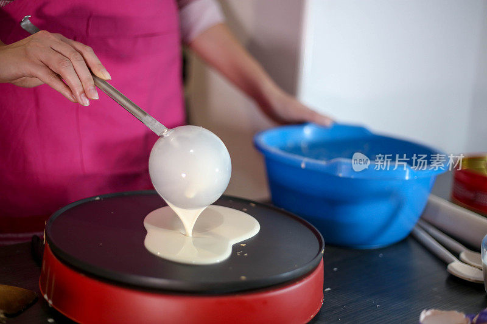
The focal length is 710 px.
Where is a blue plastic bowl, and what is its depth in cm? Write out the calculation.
Position in the image: (345, 186)
Endpoints: (255, 146), (425, 202)
Apparent size = √((425 − 255)² + (202 − 146)²) = 179 px
Real size ≈ 26.5 cm
Distance from the camera = focal length × real size / apparent size = 710 × 26.5 / 179 = 105.1 cm
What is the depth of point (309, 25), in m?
1.380
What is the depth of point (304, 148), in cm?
129.7
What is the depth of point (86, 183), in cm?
115.3
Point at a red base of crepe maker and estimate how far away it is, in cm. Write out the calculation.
Position in the image: (175, 306)
Endpoints: (41, 292), (321, 304)
Apparent size = √((321 − 41)² + (304 − 292)²) = 280 px
Real size ≈ 30.7 cm
Distance from the camera = focal length × real size / apparent size = 710 × 30.7 / 280 = 77.8 cm
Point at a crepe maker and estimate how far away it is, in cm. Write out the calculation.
Position in the image: (168, 288)
Endpoints: (44, 261), (322, 276)
Apparent size = √((322 − 44)² + (276 − 261)²) = 278 px
Real size ≈ 31.4 cm
Distance from the camera = focal length × real size / apparent size = 710 × 31.4 / 278 = 80.2 cm
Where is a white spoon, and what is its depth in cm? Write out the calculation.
Position in the image: (448, 258)
Endpoints: (413, 230), (482, 282)
Apparent size = √((482 − 413)² + (282 − 230)²) = 86 px
Real size ≈ 12.6 cm
Distance from the camera = focal length × real size / apparent size = 710 × 12.6 / 86 = 104.0 cm
